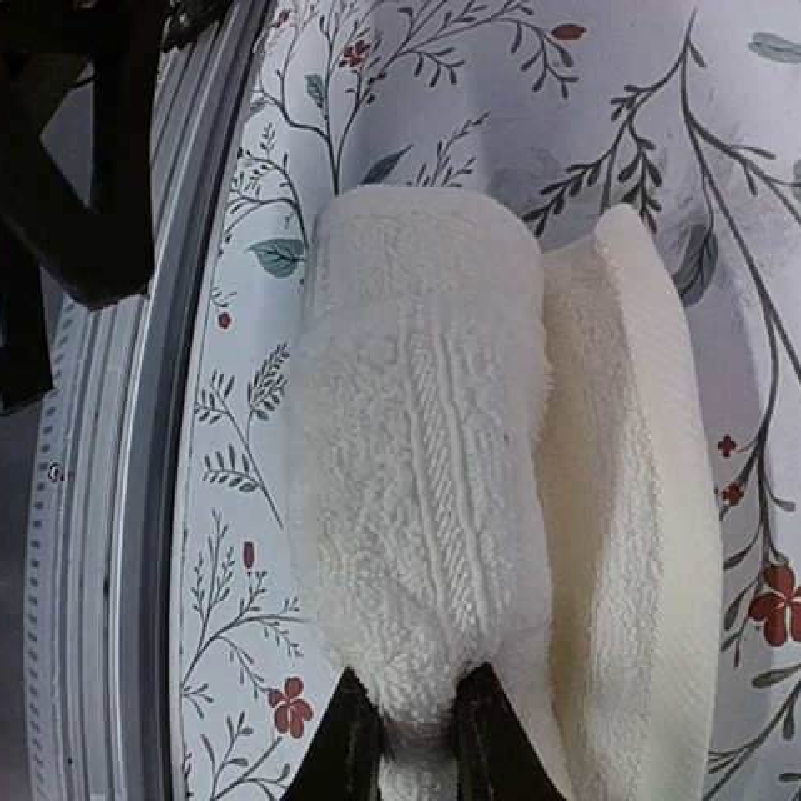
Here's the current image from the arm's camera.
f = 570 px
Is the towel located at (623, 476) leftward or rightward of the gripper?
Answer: right
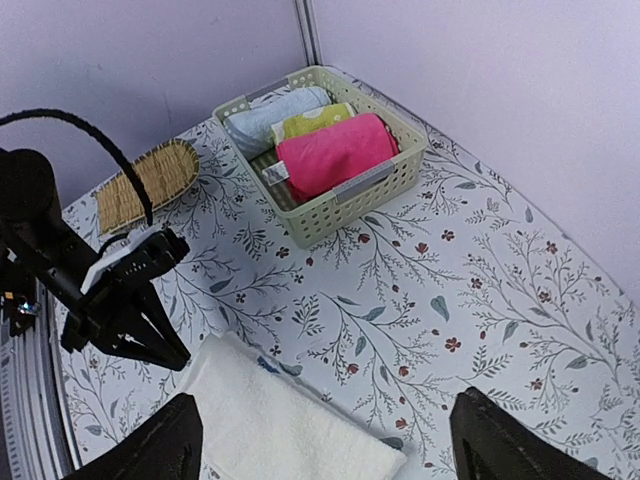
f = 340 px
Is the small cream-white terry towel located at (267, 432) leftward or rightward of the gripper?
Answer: left
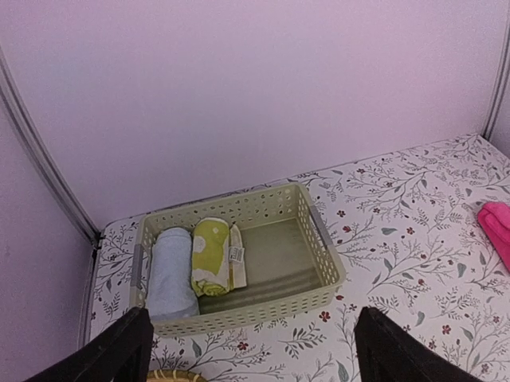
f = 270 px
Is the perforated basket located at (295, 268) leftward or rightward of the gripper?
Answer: right
